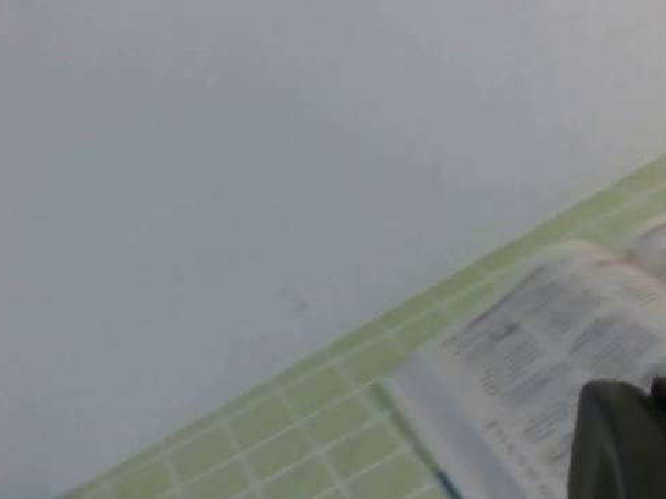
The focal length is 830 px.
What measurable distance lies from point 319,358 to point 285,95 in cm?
20.5

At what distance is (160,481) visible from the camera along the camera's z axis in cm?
57.0

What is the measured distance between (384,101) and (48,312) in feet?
0.88

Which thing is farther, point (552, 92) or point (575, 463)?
point (552, 92)

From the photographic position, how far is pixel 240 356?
2.009 ft

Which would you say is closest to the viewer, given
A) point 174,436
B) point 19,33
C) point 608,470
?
point 608,470

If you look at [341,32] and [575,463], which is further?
[341,32]

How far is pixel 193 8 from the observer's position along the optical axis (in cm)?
50.1

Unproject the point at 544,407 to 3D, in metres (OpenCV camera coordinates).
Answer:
(0.121, 0.091, 0.483)

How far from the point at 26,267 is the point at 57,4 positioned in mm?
162

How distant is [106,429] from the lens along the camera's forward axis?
58.6cm

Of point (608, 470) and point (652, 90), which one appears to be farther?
point (652, 90)

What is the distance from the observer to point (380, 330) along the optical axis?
63.8 cm

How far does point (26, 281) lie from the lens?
1.702 feet

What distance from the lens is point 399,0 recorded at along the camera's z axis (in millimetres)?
564

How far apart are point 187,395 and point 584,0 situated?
0.42 metres

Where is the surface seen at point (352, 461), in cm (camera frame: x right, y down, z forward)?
(1.2, 13.2, 52.3)

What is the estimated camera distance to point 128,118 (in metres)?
0.51

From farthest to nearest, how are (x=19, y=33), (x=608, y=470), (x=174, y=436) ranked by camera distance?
1. (x=174, y=436)
2. (x=19, y=33)
3. (x=608, y=470)

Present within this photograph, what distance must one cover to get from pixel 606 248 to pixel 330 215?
7.62 inches

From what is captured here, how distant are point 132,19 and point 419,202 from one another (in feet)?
0.85

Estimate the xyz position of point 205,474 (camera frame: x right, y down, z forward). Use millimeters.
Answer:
(-85, 151, 561)

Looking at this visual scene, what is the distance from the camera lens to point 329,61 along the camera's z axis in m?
0.56
